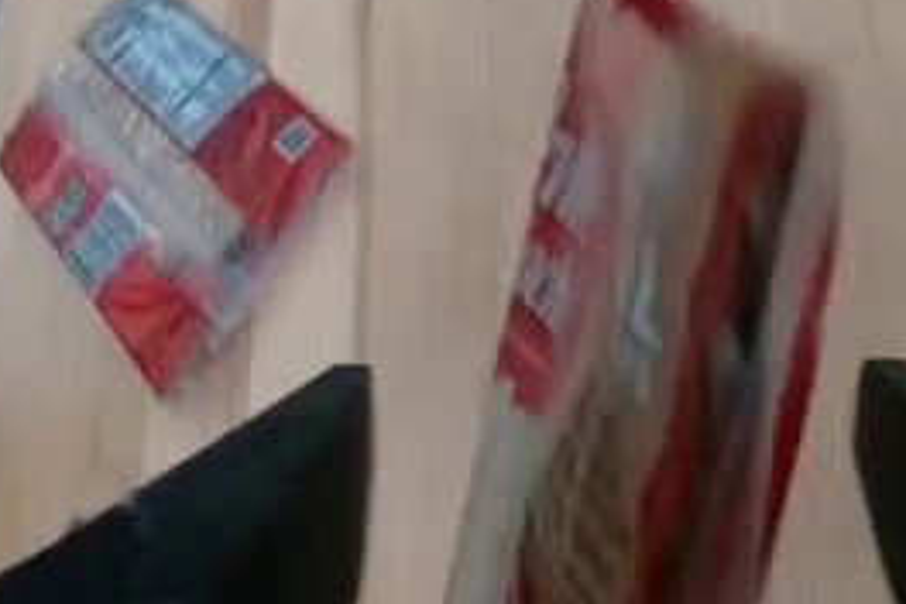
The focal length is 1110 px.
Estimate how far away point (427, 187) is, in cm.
34.2
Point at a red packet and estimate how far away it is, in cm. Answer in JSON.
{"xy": [173, 159], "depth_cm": 39.2}
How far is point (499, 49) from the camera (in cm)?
34.7
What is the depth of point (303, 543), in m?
0.080
